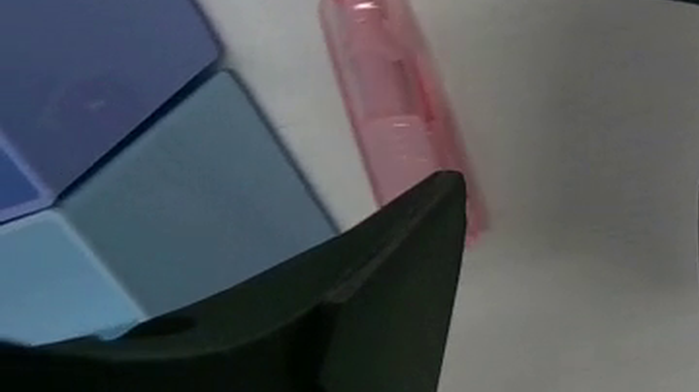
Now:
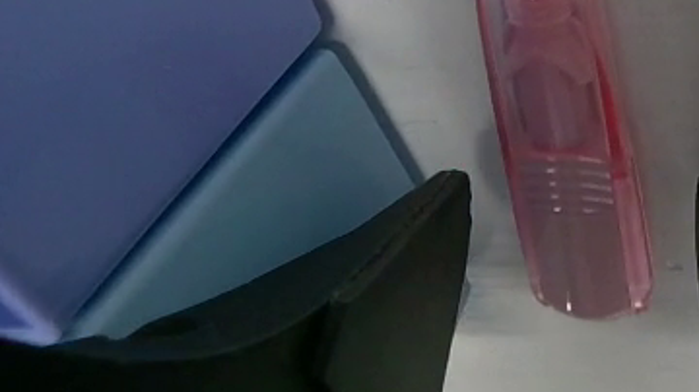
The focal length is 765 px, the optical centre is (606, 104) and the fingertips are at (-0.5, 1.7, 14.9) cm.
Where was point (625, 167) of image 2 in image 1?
[435, 121]
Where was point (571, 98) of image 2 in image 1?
[392, 75]
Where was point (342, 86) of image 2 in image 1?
[232, 97]
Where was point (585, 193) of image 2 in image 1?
[409, 143]
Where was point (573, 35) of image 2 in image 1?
[386, 31]
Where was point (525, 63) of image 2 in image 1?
[357, 54]
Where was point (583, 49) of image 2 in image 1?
[394, 40]
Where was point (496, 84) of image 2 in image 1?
[340, 74]
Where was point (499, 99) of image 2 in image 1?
[345, 85]
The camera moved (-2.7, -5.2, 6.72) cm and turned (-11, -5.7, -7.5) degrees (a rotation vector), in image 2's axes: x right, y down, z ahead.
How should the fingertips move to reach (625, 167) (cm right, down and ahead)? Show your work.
In image 1: (435, 121)
Lens distortion: small
Corrected for the turn = (435, 121) rotated by (11, 5.7, 7.5) degrees = (520, -44)
Disparity in y = -44 - 167 = -211 px
Pixels from centre = -44 - 104 = -148 px
Depth = (focal length * move down - pixels from centre * move ahead) / disparity = (765 * (-5.2) - (-148) * 6.72) / (-211) = (-3978 - (-994.56)) / (-211) = -2983.44 / (-211) = 14.1 cm
Right of the camera = (x - centre x) * depth / focal length = (625 - 606) * 14.1 / 765 = 0.4 cm
Down from the camera = (y - centre y) * depth / focal length = (167 - 104) * 14.1 / 765 = 1.2 cm
Offset = (right, down, depth) - fingertips = (0.4, 1.2, 14.1) - (-0.5, 1.7, 14.9) = (0.9, -0.5, -0.8) cm
Between the fingers? yes
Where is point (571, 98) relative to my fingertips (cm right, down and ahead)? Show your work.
In image 1: (392, 75)
Lens distortion: small
Corrected for the turn = (392, 75) rotated by (11, 5.7, 7.5) degrees = (482, -96)
Disparity in y = -96 - 98 = -194 px
Pixels from centre = -96 - 104 = -200 px
Depth = (focal length * move down - pixels from centre * move ahead) / disparity = (765 * (-5.2) - (-200) * 6.72) / (-194) = (-3978 - (-1344)) / (-194) = -2634 / (-194) = 13.6 cm
Right of the camera = (x - centre x) * depth / focal length = (571 - 606) * 13.6 / 765 = -0.6 cm
Down from the camera = (y - centre y) * depth / focal length = (98 - 104) * 13.6 / 765 = -0.1 cm
Offset = (right, down, depth) - fingertips = (-0.6, -0.1, 13.6) - (-0.5, 1.7, 14.9) = (-0.1, -1.8, -1.3) cm
Between the fingers? no
